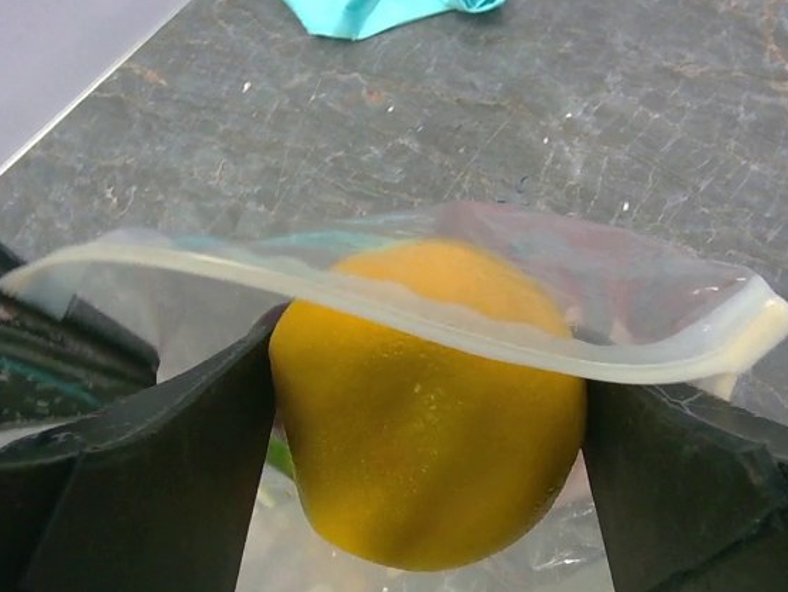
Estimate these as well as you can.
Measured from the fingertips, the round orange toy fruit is 40 millimeters away.
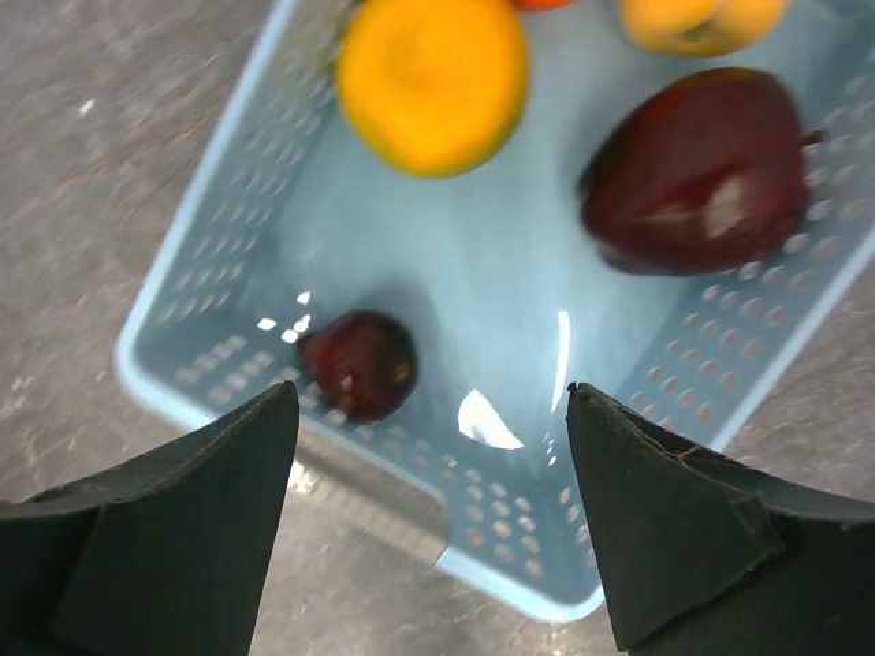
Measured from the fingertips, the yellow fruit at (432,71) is 118 millimeters away.
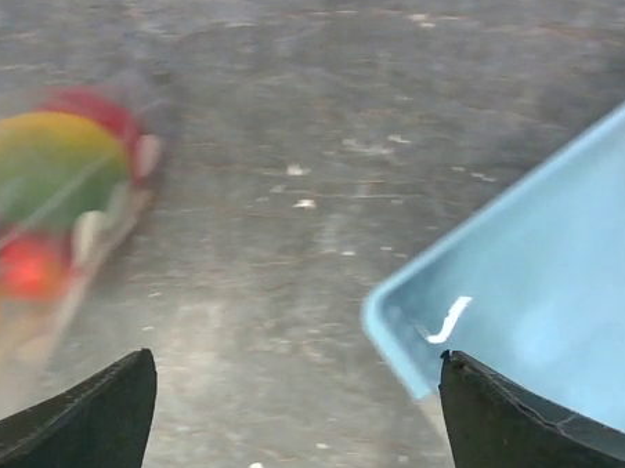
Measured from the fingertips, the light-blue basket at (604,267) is 284 millimeters away.
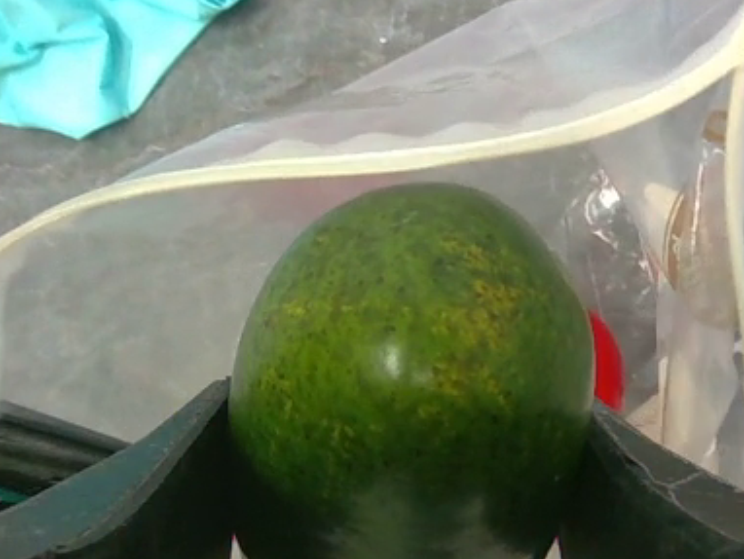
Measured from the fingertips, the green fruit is 56 millimeters away.
